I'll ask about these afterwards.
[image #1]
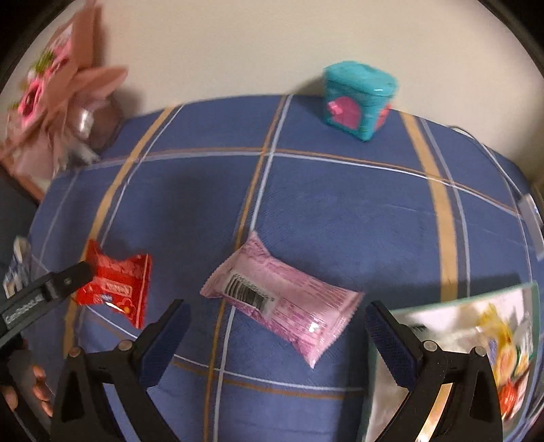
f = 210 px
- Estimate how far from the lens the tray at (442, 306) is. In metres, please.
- The tray at (442, 306) appears at a camera distance of 0.132 m.
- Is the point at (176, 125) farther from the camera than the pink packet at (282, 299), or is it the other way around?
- Between the pink packet at (282, 299) and the point at (176, 125), the one that lies farther from the camera is the point at (176, 125).
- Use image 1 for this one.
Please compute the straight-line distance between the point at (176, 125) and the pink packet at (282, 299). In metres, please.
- The vector from the point at (176, 125) to the pink packet at (282, 299) has a length of 0.314 m.
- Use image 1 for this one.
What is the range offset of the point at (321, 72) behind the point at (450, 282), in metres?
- The depth gap between the point at (450, 282) and the farther point at (321, 72) is 0.095 m.
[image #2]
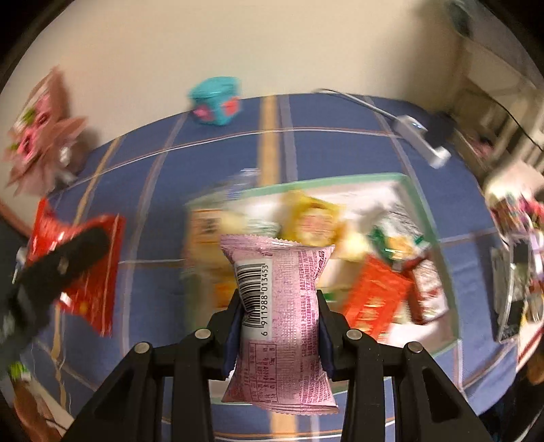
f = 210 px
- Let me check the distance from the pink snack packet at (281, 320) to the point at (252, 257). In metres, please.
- A string stretched from the pink snack packet at (281, 320) to the point at (252, 257) would measure 0.034 m.
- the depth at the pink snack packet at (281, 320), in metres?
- The z-distance from the camera to the pink snack packet at (281, 320) is 0.088 m.
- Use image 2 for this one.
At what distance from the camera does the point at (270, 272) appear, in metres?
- The estimated depth of the point at (270, 272) from the camera is 0.099 m.
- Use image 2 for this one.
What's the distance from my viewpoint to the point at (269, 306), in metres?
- The z-distance from the camera to the point at (269, 306) is 0.091 m.
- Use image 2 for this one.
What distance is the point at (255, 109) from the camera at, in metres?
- The point at (255, 109) appears at a camera distance of 0.373 m.
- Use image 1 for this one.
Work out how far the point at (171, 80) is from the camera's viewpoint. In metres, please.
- The point at (171, 80) has a depth from the camera of 0.269 m.
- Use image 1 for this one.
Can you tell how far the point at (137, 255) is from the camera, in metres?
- The image puts the point at (137, 255) at a depth of 0.178 m.
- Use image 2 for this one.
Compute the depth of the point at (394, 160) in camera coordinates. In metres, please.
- In camera coordinates, the point at (394, 160) has a depth of 0.289 m.
